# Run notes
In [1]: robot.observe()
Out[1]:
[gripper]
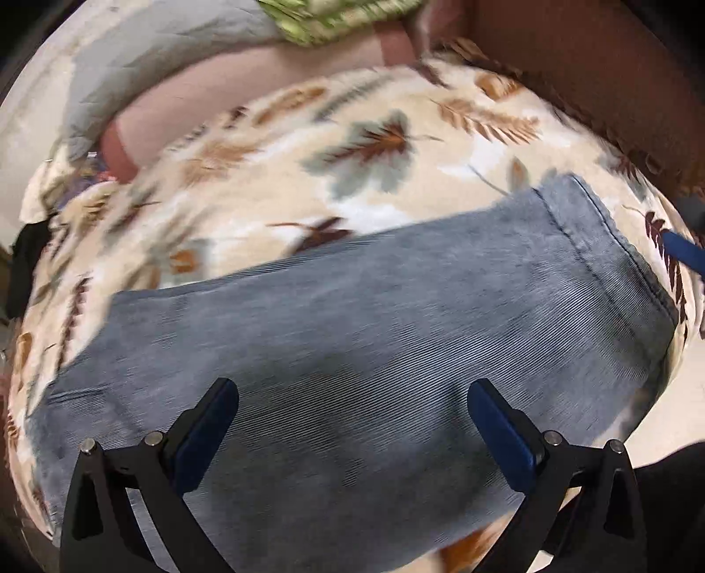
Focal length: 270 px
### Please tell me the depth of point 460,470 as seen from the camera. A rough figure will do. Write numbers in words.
eleven centimetres

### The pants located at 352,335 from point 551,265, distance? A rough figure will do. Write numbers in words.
fourteen centimetres

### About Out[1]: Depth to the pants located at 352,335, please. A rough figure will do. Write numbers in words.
fifteen centimetres

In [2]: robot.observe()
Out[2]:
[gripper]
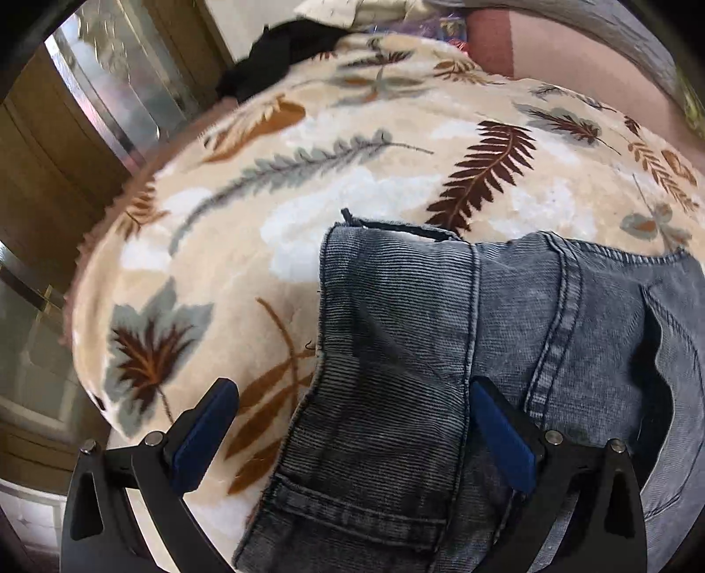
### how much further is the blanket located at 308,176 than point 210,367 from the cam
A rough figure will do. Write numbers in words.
six centimetres

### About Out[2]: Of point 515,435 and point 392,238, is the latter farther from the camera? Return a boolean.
true

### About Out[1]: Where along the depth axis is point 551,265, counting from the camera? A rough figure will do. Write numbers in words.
fourteen centimetres

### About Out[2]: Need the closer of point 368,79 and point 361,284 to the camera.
point 361,284

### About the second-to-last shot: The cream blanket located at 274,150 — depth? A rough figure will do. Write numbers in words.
twenty-eight centimetres

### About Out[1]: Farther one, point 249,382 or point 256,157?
point 256,157

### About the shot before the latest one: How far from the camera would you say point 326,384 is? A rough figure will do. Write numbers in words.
fourteen centimetres

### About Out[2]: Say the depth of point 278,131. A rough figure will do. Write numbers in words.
twenty-five centimetres

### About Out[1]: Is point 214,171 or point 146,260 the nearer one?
point 146,260

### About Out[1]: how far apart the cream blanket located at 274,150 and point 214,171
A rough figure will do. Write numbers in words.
nine centimetres

